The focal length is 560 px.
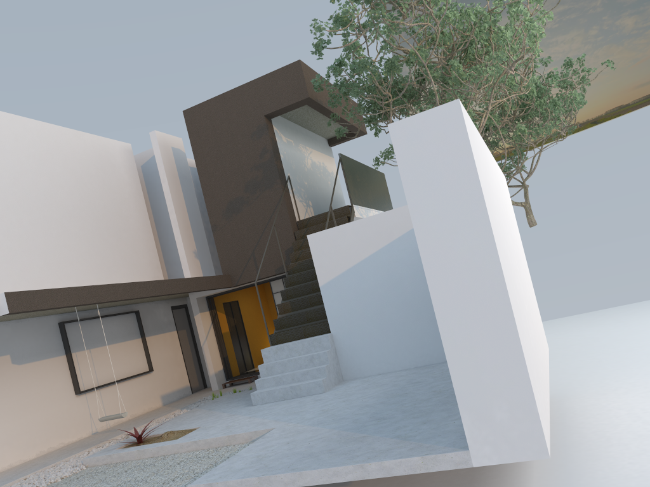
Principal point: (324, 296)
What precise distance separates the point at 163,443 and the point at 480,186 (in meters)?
5.07

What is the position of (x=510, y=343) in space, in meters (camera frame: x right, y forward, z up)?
(1.18, 3.58, -0.30)

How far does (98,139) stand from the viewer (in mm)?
11675

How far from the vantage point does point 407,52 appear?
8736mm

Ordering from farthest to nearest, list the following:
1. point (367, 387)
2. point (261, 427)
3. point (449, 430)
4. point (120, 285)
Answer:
point (120, 285)
point (367, 387)
point (261, 427)
point (449, 430)

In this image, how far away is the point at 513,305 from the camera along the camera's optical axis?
145 inches

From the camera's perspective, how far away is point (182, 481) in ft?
17.2

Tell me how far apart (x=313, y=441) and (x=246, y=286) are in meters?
7.35

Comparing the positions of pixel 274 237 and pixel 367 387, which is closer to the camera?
pixel 367 387

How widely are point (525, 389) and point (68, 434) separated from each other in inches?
323

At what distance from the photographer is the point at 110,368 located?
1051 cm

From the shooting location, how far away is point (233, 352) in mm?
12968

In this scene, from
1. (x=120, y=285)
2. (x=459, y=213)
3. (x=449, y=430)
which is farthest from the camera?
(x=120, y=285)

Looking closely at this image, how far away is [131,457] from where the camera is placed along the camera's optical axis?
22.6 ft

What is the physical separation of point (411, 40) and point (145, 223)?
14437mm

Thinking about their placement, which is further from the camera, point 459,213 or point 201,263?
point 201,263

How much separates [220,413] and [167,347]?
4442mm

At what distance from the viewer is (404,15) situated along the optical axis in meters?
7.65

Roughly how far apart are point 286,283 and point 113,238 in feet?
13.3

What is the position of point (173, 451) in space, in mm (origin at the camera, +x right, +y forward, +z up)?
(-1794, 6642, -1836)

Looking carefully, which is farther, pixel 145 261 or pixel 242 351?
pixel 242 351

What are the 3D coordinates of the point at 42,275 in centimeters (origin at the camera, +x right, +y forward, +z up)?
(-485, 961, 36)

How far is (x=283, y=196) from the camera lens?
10731 mm
